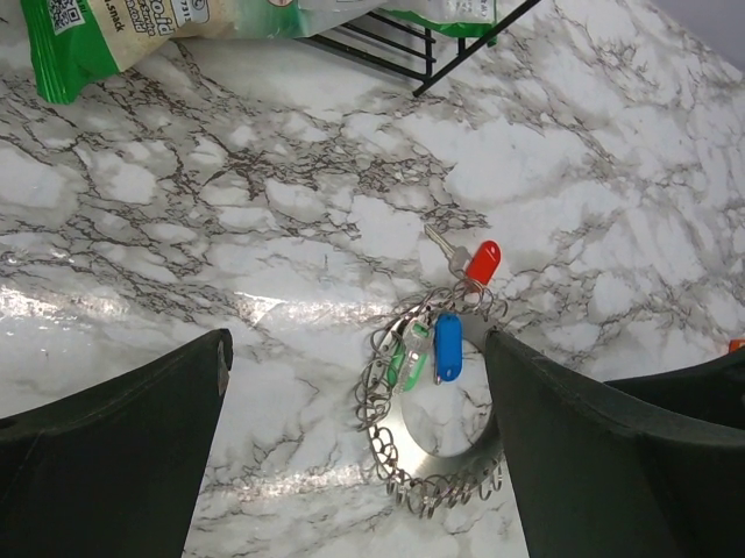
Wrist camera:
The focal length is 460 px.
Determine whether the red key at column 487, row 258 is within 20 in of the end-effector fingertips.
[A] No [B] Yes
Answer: B
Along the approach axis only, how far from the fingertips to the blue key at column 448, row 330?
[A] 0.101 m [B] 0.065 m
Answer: A
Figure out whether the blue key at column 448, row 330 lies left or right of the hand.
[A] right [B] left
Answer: A
